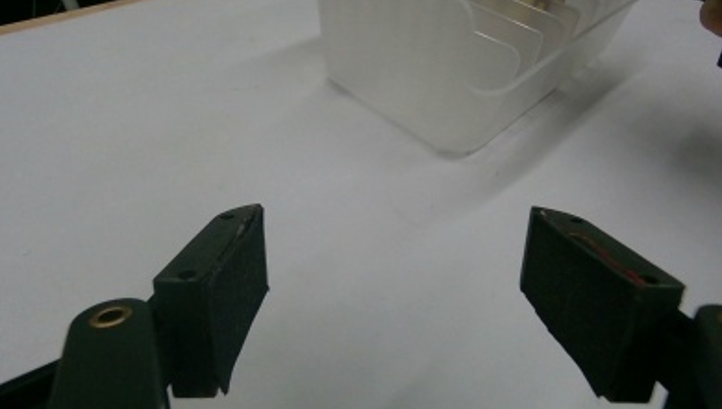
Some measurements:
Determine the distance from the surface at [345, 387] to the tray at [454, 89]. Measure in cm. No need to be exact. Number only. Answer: 15
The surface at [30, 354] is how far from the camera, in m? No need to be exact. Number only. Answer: 0.16
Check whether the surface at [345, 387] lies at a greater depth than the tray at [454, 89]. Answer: nope
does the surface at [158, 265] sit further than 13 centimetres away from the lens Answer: yep
